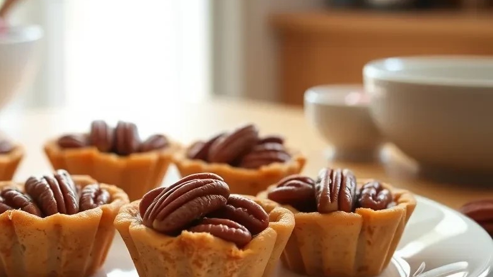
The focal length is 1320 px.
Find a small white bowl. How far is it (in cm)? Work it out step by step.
Pixel: (343, 121)
Edges: (319, 86), (372, 160)
Size in pixels = sqrt((372 - 319)^2 + (160 - 86)^2) = 91 px
Physical size: about 8.8 cm
Depth = focal length * physical size / size in pixels = 1320 * 8.8 / 91 = 127.6 cm
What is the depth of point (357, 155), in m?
1.289
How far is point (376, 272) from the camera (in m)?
0.919
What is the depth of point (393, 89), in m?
1.167
